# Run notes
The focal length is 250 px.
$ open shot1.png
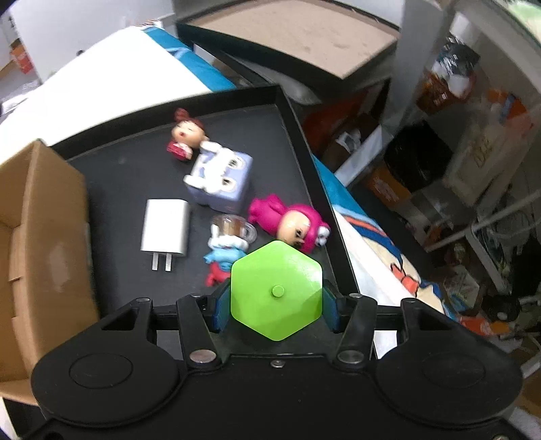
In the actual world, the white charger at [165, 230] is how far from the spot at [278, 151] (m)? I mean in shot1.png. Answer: 0.141
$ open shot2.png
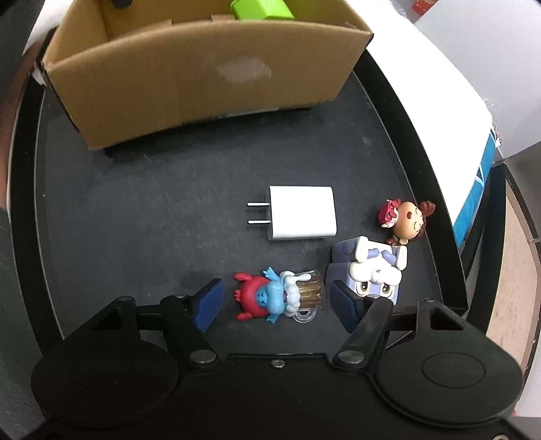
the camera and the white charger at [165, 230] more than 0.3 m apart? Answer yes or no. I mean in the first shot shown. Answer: No
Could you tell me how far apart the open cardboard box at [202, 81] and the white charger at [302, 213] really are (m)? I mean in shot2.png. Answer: 0.110
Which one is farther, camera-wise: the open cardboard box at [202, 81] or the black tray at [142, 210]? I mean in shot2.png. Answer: black tray
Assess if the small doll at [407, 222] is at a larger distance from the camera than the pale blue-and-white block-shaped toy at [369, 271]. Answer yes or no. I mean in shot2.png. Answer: Yes
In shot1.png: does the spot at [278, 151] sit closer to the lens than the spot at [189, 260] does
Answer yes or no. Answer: No
